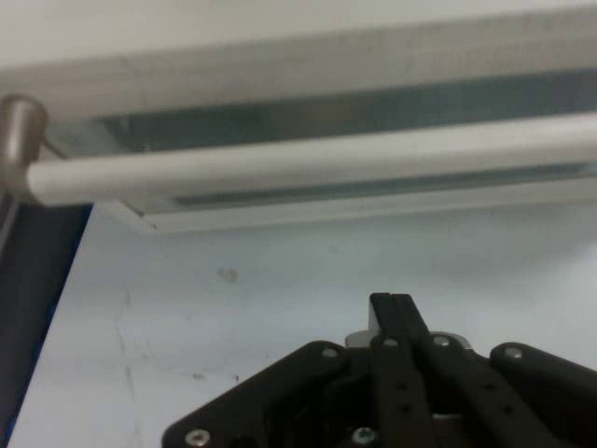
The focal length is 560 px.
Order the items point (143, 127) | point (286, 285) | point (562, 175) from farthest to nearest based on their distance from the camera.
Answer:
1. point (286, 285)
2. point (562, 175)
3. point (143, 127)

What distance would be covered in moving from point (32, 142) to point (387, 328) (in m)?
0.202

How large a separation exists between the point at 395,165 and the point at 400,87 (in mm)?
57

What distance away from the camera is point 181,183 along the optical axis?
0.253 metres

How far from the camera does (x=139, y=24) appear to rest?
250 mm

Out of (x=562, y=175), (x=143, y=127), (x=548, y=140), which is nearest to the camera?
(x=548, y=140)

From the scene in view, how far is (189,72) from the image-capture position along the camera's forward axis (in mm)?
261

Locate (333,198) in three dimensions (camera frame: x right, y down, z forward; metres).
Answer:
(0.028, -0.021, 0.463)

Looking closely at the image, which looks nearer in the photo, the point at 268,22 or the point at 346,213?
the point at 268,22

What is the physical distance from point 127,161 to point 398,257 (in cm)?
33.2

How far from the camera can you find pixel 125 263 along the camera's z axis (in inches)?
21.88

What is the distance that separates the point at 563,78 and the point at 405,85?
0.283 feet

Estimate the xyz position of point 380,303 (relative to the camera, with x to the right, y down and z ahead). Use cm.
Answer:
(2.4, 2.4, 16.5)

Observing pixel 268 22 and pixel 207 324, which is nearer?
pixel 268 22

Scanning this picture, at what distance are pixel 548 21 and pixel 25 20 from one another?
0.752 ft

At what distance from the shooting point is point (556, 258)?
0.516m

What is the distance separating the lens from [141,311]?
0.542 m

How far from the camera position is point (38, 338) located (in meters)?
0.550

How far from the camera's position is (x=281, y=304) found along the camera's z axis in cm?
53.0

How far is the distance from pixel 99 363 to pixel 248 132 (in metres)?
0.319

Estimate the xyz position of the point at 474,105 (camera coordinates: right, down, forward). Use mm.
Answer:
(98, -66, 316)

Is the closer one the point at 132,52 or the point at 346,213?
the point at 132,52

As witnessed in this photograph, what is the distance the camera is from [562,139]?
243mm
